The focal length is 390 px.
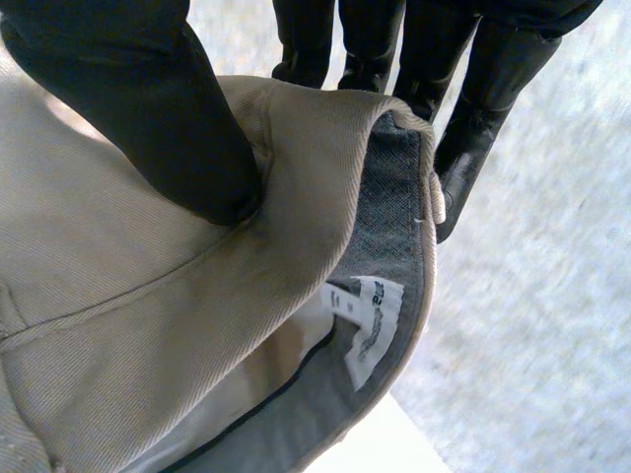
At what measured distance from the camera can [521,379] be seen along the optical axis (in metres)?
0.617

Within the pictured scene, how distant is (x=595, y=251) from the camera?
572 millimetres

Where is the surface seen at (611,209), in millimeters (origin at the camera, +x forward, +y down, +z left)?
(562, -35, -438)

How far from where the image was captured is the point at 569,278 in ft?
1.923

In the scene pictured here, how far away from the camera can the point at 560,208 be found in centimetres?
58.7

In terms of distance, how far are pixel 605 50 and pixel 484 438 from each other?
628 millimetres

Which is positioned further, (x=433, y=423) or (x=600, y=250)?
(x=433, y=423)

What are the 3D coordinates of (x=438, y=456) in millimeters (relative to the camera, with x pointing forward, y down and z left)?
(674, 391, -221)

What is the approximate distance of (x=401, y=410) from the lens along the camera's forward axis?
69.4cm

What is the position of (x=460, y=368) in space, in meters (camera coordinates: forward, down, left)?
(0.652, 0.228, -0.251)

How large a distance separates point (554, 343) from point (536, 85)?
400 millimetres

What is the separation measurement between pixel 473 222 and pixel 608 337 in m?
0.254

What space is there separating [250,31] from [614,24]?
2.006ft

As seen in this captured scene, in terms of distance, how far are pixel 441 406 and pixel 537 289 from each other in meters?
0.257

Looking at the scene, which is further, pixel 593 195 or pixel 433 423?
pixel 433 423

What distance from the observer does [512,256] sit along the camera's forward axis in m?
0.616

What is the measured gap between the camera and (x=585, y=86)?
56.8cm

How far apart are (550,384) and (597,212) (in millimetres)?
275

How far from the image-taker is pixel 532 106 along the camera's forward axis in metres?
0.595

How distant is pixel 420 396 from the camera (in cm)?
68.2
